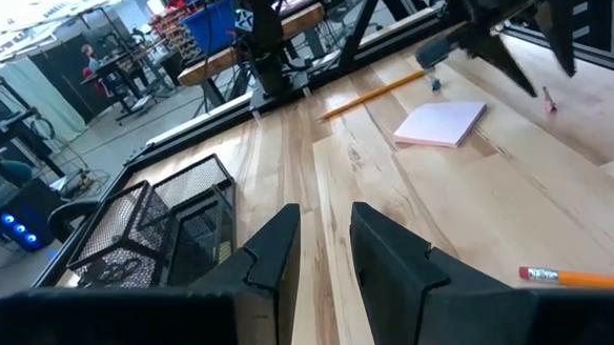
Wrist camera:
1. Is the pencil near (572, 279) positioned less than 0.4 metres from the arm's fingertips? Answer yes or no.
Yes
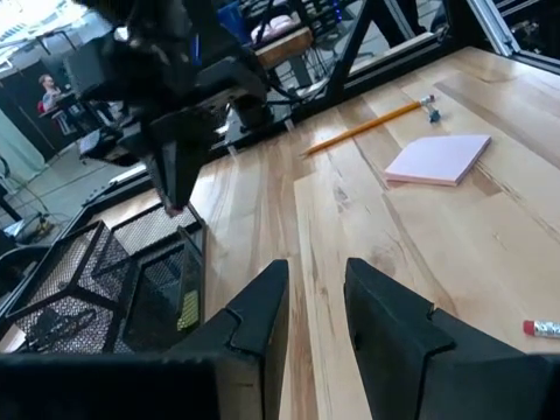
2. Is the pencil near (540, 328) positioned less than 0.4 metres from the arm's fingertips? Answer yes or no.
Yes
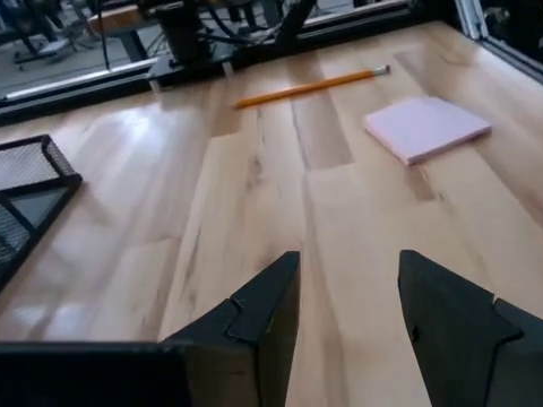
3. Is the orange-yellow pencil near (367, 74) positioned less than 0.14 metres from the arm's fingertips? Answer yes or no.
No
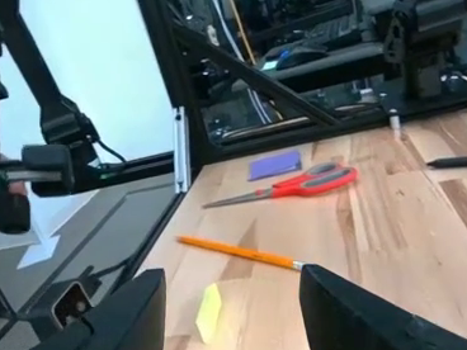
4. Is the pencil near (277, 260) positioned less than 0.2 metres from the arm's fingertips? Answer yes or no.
No
